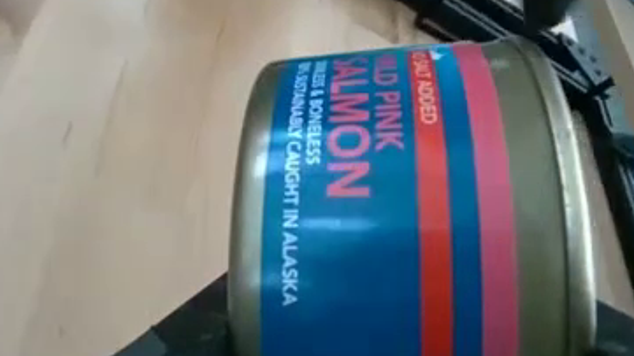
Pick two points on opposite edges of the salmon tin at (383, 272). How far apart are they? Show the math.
Physical span ≈ 4.6 cm
Opposite edges: (229, 272), (592, 272)
Apparent span = 592 − 229 = 363 px
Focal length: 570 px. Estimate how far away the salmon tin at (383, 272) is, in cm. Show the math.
Distance from the camera = focal length × physical span ÷ apparent span = 570 × 4.6 ÷ 363 = 7.2 cm
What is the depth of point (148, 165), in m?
0.278
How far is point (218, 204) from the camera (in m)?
0.290
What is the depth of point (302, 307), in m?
0.072
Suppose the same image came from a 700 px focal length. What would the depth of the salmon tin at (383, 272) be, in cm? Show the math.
Distance from the camera = focal length × physical span ÷ apparent span = 700 × 4.6 ÷ 363 = 8.9 cm
